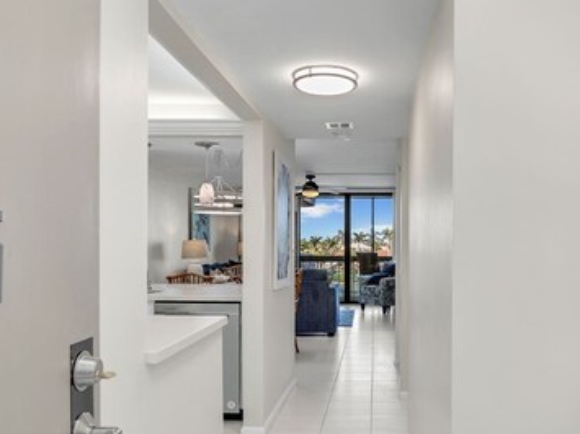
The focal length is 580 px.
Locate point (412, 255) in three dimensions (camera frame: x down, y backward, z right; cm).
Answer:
(23, -342, 74)

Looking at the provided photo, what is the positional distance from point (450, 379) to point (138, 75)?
146 centimetres

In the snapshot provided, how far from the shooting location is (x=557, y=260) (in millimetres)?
1667

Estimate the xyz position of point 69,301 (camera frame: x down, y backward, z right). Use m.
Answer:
(0.15, -1.07, -0.38)

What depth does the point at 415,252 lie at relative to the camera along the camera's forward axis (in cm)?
322

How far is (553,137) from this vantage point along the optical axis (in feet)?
5.51

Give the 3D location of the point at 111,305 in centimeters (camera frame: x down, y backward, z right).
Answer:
(27, -186, -53)

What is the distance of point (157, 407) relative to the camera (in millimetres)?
2164

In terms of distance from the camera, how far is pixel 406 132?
184 inches

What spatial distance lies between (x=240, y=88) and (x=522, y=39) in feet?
6.99

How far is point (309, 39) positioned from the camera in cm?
274

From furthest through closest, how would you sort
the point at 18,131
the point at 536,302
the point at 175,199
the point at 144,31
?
the point at 175,199 > the point at 144,31 > the point at 536,302 > the point at 18,131

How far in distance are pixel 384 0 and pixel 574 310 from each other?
137cm

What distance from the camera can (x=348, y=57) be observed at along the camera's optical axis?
9.82ft

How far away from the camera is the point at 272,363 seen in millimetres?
4497

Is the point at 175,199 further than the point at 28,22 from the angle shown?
Yes

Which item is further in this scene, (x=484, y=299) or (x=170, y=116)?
(x=170, y=116)

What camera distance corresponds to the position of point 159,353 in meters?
2.06

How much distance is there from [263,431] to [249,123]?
7.25 ft

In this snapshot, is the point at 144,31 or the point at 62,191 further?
the point at 144,31

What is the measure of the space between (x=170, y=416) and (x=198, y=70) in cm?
167

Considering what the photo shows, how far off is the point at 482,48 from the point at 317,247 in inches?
450

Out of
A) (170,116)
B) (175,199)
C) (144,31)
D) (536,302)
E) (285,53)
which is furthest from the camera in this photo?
(175,199)
